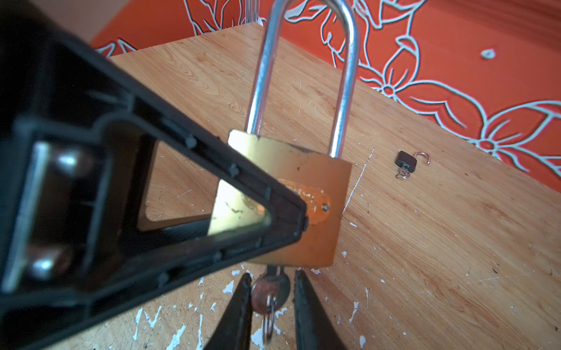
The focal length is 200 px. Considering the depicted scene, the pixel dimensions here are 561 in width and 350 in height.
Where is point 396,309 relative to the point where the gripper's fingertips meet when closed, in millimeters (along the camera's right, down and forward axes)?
(139, 98, 127)

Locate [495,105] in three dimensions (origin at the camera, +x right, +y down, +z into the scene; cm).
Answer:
(44.1, -11.7, 39.0)

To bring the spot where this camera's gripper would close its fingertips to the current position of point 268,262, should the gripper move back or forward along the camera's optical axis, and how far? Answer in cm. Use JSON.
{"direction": "back", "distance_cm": 1.7}

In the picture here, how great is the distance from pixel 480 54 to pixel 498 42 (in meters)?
0.026

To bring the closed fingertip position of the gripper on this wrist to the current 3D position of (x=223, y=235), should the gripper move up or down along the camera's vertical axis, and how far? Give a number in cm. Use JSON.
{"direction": "up", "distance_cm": 2.9}

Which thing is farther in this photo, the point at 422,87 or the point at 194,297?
the point at 422,87

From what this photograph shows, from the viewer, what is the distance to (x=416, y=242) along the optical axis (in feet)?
0.893

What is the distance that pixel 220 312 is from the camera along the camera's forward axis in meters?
0.199

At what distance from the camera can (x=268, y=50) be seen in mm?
80

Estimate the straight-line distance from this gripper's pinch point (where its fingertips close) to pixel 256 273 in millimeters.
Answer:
144

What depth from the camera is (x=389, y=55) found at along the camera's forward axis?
47.2cm

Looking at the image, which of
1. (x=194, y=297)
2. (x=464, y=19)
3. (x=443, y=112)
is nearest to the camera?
(x=194, y=297)

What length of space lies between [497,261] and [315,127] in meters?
0.322

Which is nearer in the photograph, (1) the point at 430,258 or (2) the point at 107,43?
(1) the point at 430,258

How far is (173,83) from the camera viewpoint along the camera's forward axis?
1.339ft

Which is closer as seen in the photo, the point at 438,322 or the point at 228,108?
the point at 438,322

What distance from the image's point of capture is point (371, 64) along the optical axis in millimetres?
508

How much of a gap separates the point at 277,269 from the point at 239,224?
0.097 ft

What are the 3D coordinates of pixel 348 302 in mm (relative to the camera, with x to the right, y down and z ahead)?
(84, 140, 219)

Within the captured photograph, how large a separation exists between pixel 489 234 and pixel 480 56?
0.311m

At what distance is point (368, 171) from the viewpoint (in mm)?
336

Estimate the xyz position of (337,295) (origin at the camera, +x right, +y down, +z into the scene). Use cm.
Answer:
(7.2, 13.4, 22.1)

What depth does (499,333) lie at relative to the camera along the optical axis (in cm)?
22.1

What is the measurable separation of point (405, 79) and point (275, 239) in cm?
55.8

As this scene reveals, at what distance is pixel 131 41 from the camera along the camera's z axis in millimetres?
489

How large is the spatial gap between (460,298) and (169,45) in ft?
2.305

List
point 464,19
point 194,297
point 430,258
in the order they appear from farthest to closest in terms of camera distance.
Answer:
point 464,19 → point 430,258 → point 194,297
